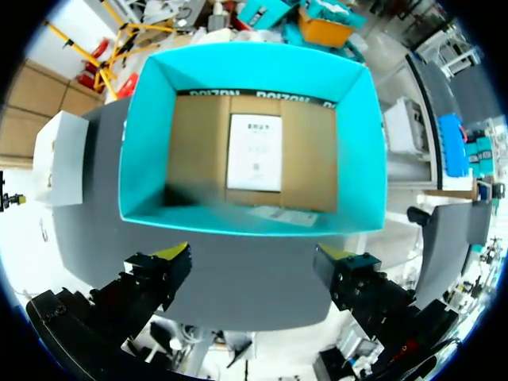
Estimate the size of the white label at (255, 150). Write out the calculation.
True span: about 16.5 cm
Edges: (254, 190), (256, 114)
Span in the image = sqrt((256 - 254)^2 + (190 - 114)^2) = 76 px
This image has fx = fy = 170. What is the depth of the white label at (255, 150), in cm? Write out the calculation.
Depth = focal length * true span / span in the image = 170 * 16.5 / 76 = 36.9 cm
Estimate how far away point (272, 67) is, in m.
0.24
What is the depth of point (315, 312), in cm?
35.8
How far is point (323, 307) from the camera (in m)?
0.36
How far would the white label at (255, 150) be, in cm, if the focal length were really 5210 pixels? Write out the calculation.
Depth = focal length * true span / span in the image = 5210 * 16.5 / 76 = 1131.1 cm
